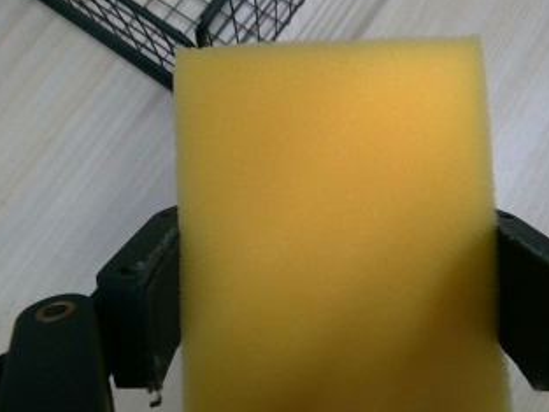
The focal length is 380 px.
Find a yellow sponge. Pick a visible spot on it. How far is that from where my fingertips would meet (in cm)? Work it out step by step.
Where the fingertips would meet: at (328, 227), depth ≈ 11.4 cm
Yellow sponge: at (335, 183), depth ≈ 7.9 cm
Forward = object depth - fingertip depth = 7.9 - 11.4 = -3.5 cm
Right of the fingertips ≈ -0.1 cm
Down from the fingertips ≈ -1.1 cm
Straight-line distance = sqrt(forward^2 + right^2 + down^2) = sqrt((-3.5)^2 + (-0.1)^2 + (-1.1)^2) = 3.7 cm
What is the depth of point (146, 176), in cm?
19.2
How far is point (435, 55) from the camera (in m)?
0.081
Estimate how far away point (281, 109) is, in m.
0.079
